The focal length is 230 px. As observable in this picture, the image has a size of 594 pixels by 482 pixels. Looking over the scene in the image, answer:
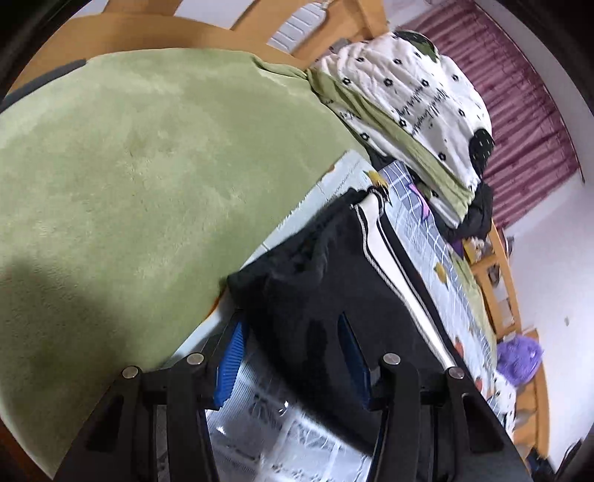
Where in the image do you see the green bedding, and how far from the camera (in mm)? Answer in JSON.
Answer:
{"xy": [130, 167], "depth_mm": 96}

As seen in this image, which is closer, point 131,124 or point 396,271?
point 131,124

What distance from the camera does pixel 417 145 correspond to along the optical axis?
19.43 inches

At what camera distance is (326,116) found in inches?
17.34

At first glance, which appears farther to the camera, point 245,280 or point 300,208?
point 300,208

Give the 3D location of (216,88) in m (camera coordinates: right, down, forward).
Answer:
(-0.086, -0.191, 0.195)

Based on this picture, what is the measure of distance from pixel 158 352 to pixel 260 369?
0.050m

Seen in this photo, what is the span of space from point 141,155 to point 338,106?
584mm

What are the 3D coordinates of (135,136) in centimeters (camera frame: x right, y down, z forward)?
(-10.0, -7.7, 10.4)

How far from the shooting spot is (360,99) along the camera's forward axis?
48.9 centimetres

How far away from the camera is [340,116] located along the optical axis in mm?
524

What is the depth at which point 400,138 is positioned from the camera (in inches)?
19.55

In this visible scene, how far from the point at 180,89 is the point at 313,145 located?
0.188 metres

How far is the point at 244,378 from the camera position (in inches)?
3.76

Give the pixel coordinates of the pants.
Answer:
(319,274)

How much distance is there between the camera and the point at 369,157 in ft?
1.695

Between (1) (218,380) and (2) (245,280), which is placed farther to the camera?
(2) (245,280)

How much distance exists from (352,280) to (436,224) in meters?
0.561

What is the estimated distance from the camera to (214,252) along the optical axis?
11.7 centimetres
